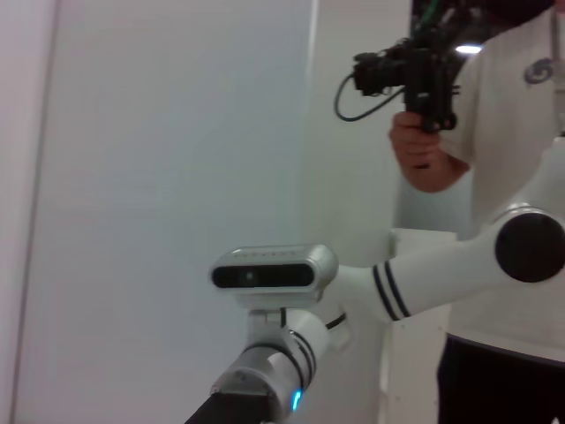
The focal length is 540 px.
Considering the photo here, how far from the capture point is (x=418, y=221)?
248.1cm

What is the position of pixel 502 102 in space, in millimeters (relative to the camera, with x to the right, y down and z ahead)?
(410, -205, 986)

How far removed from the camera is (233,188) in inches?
31.38

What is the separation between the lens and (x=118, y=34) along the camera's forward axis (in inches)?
32.19

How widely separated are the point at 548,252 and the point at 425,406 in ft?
4.86

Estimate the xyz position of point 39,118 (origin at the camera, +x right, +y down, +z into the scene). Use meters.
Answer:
(-0.352, -0.142, 0.805)

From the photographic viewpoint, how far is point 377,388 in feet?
6.16

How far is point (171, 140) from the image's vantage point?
805mm

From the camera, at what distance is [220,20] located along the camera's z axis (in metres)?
0.81

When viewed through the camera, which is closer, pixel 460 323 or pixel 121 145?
pixel 121 145

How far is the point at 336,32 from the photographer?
1830 millimetres

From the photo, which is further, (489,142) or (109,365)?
(489,142)

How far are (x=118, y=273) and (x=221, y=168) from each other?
0.715 ft

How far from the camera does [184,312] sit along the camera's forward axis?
2.607 feet

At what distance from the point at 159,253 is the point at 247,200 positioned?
0.502 ft

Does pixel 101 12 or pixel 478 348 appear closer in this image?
pixel 101 12

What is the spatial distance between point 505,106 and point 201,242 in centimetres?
60.6

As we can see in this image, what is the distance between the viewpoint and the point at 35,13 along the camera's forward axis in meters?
0.80

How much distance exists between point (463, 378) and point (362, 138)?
1.07m

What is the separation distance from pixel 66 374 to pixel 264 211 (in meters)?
0.38

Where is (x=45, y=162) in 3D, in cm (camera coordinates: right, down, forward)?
(-34.6, -7.8, 81.1)
